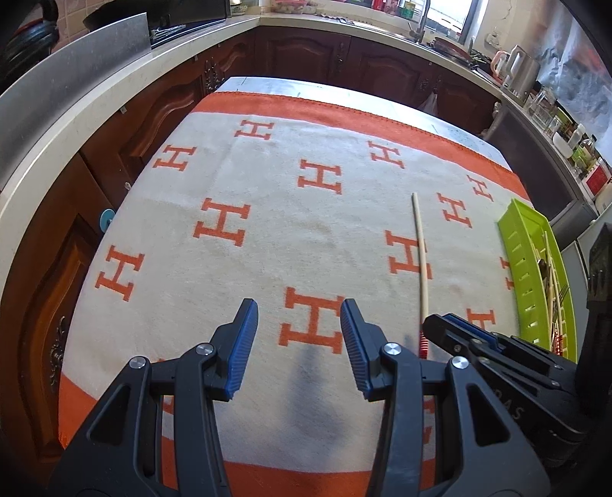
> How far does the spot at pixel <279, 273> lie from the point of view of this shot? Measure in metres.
0.182 m.
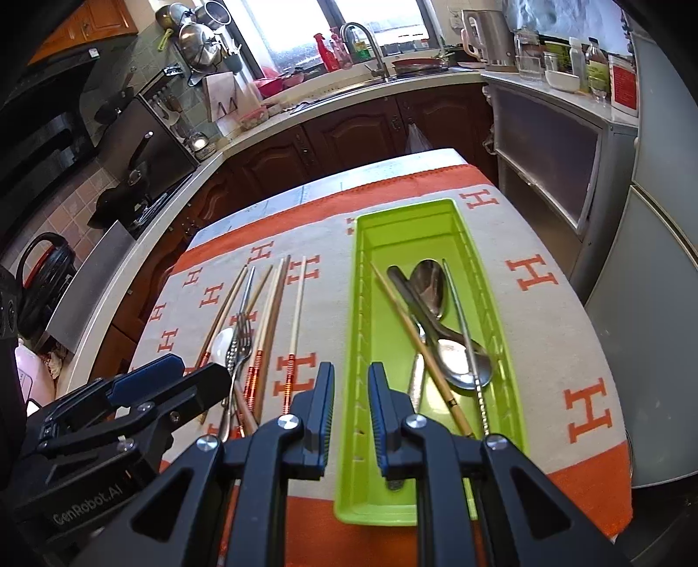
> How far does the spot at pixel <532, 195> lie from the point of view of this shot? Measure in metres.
0.708 m.
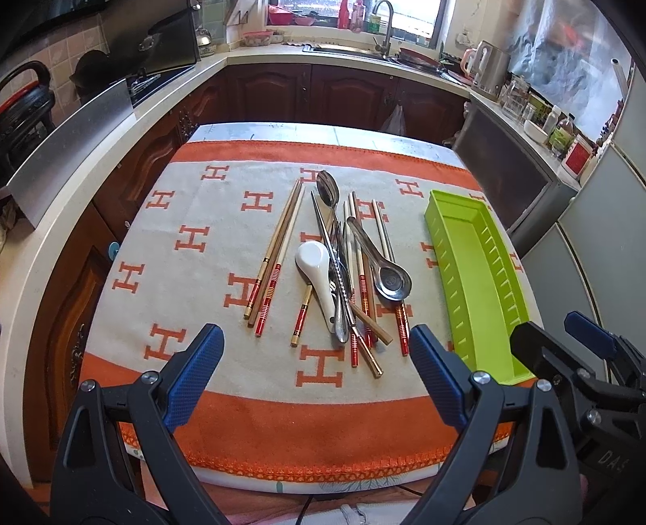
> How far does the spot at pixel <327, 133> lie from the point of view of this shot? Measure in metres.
0.515 m.
